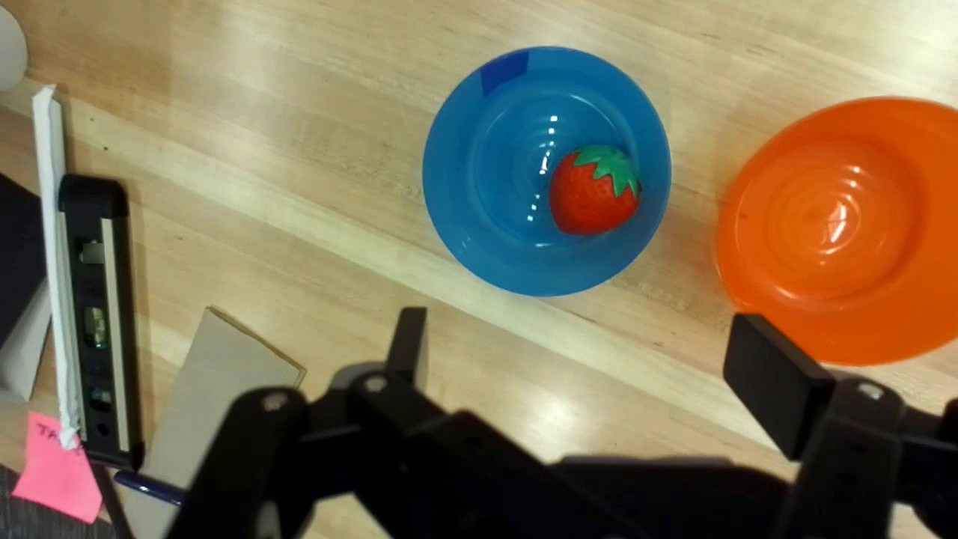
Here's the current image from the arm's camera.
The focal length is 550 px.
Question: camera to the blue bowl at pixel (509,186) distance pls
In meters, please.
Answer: Its depth is about 0.314 m.

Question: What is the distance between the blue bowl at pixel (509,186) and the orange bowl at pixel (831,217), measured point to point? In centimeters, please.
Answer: I'd say 16.8 cm.

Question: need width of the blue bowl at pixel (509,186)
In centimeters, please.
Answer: It measures about 13.0 cm.

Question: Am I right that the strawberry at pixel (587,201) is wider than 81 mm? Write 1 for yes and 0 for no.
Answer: 0

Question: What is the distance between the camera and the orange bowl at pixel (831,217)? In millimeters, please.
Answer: Looks like 283 mm.

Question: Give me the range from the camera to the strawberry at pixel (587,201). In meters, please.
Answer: Around 0.266 m.

